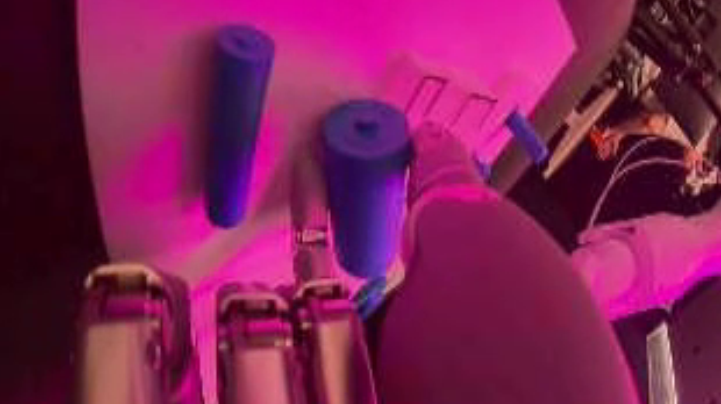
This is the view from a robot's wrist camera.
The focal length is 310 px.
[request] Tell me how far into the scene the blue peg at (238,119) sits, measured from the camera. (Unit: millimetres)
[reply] 74 mm or so.
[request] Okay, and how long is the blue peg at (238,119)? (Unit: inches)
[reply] It's about 2.1 in long.
